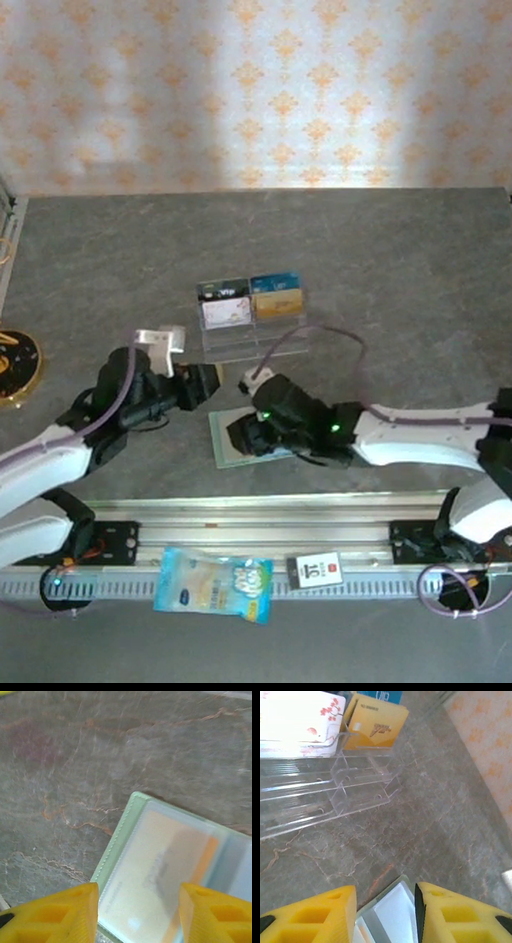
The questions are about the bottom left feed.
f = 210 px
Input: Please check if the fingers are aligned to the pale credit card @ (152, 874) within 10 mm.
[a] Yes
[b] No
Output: b
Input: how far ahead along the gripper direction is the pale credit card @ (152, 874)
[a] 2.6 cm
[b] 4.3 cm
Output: b
